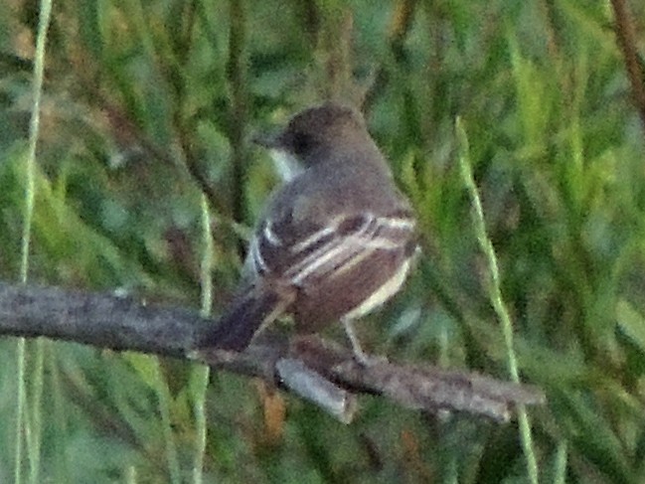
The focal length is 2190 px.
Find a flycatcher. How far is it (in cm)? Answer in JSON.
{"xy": [323, 233], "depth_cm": 76.4}
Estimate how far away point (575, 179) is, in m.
0.675
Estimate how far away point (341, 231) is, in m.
0.770
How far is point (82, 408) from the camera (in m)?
0.808
